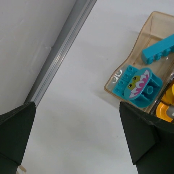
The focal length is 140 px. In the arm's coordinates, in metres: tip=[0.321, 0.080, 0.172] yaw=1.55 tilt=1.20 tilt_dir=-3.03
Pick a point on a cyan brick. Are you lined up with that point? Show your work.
Cyan brick: at (161, 47)
Spot straight below the gripper: (104, 117)
Gap right in the image ≈ 0.117 m
Gap up in the image ≈ 0.114 m
Image right, in the arm's axes = (cos(yaw), sin(yaw)) = (cos(1.55), sin(1.55)) = (0.021, 1.000)
Image up, in the arm's axes = (-sin(yaw), cos(yaw)) = (-1.000, 0.021)
Move = gap right · image right + gap up · image up = 0.117 · (0.021, 1.000) + 0.114 · (-1.000, 0.021) = (-0.112, 0.119) m
New position = tip + move = (0.321, 0.080) + (-0.112, 0.119) = (0.209, 0.199) m
Length of the move = √((-0.112)² + 0.119²) = 0.163 m
Lined up (within 0.02 m)? 0.163 ≥ 0.02, so no
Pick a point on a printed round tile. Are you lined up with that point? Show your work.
Printed round tile: at (139, 86)
Spot straight below the gripper: (104, 117)
Gap right in the image ≈ 0.071 m
Gap up in the image ≈ 0.041 m
Image right, in the arm's axes = (cos(yaw), sin(yaw)) = (cos(1.55), sin(1.55)) = (0.021, 1.000)
Image up, in the arm's axes = (-sin(yaw), cos(yaw)) = (-1.000, 0.021)
Move = gap right · image right + gap up · image up = 0.071 · (0.021, 1.000) + 0.041 · (-1.000, 0.021) = (-0.040, 0.072) m
New position = tip + move = (0.321, 0.080) + (-0.040, 0.072) = (0.281, 0.152) m
Length of the move = √((-0.040)² + 0.072²) = 0.082 m
Lined up (within 0.02 m)? 0.082 ≥ 0.02, so no
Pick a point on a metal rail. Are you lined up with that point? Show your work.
Metal rail: at (59, 60)
Spot straight below the gripper: (104, 117)
Gap right in the image ≈ -0.112 m
Gap up in the image ≈ 0.153 m
Image right, in the arm's axes = (cos(yaw), sin(yaw)) = (cos(1.55), sin(1.55)) = (0.021, 1.000)
Image up, in the arm's axes = (-sin(yaw), cos(yaw)) = (-1.000, 0.021)
Move = gap right · image right + gap up · image up = -0.112 · (0.021, 1.000) + 0.153 · (-1.000, 0.021) = (-0.155, -0.109) m
New position = tip + move = (0.321, 0.080) + (-0.155, -0.109) = (0.166, -0.029) m
Length of the move = √((-0.155)² + (-0.109)²) = 0.189 m
Lined up (within 0.02 m)? 0.189 ≥ 0.02, so no
